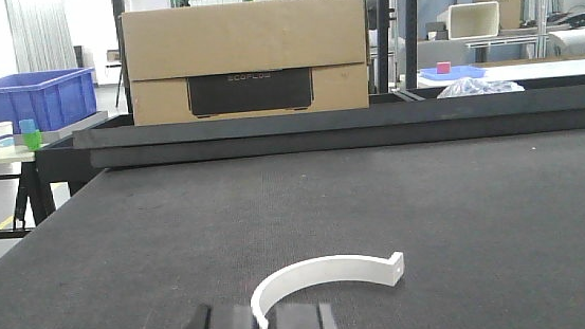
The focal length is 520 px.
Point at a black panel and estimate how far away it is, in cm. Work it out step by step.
Position in the image: (247, 92)
Opposite edges: (189, 97), (312, 87)
Size in pixels = √((312 - 189)² + (97 - 87)²) = 123 px
Actual size ≈ 24.2 cm
Depth = focal length × actual size / size in pixels = 520 × 24.2 / 123 = 102.3 cm
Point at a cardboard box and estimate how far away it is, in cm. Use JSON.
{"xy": [244, 33], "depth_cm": 99.9}
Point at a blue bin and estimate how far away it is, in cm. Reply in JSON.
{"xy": [16, 96], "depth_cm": 161.3}
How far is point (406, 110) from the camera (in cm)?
100.1
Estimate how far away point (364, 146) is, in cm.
102.8
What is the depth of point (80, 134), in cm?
103.6
